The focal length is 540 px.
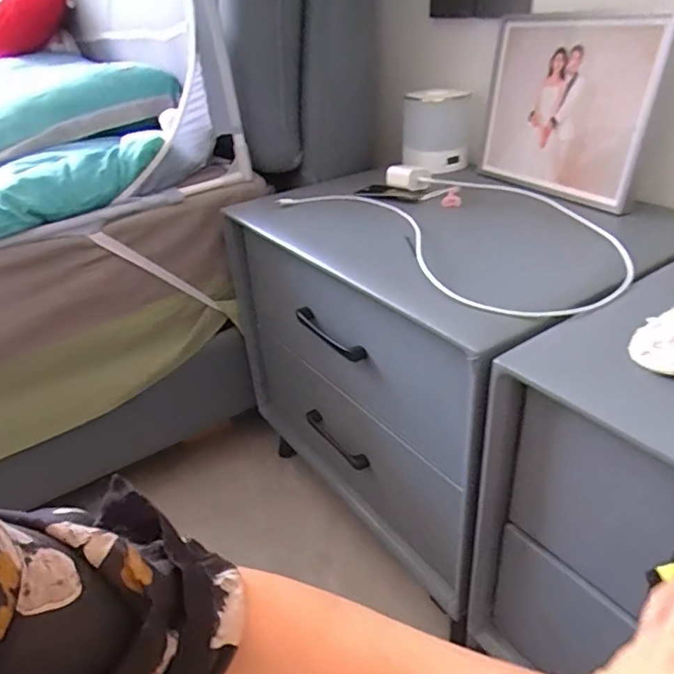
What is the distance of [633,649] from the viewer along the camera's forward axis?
0.292 metres

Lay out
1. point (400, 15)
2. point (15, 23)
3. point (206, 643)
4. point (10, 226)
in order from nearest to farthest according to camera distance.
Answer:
point (206, 643) → point (10, 226) → point (400, 15) → point (15, 23)

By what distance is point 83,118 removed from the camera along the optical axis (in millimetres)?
928

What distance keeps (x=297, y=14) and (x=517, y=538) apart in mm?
709

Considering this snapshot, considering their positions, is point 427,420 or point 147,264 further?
point 147,264

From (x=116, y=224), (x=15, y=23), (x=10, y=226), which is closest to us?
(x=10, y=226)

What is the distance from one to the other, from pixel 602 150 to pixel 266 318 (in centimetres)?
50.5

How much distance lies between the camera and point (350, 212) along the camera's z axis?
2.317 ft

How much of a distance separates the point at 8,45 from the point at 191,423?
1.358m

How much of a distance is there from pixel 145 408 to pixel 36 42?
4.125 feet

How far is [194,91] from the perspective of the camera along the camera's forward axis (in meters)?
0.799

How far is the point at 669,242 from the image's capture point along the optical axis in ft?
1.923

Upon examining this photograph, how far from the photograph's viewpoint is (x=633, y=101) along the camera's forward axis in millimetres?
583

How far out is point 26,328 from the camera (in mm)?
724

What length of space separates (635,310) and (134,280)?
65.3 centimetres

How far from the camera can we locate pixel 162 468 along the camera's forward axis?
3.271 ft

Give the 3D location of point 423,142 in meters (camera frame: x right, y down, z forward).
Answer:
(0.132, -0.296, 0.829)

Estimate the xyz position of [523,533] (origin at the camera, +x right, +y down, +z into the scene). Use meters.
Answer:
(0.169, 0.178, 0.477)

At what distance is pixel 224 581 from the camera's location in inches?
11.84

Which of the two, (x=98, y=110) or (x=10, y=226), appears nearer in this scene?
(x=10, y=226)

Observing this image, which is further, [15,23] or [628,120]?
[15,23]

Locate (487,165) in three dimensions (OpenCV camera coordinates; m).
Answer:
(0.221, -0.251, 0.793)

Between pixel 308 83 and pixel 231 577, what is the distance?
27.81 inches
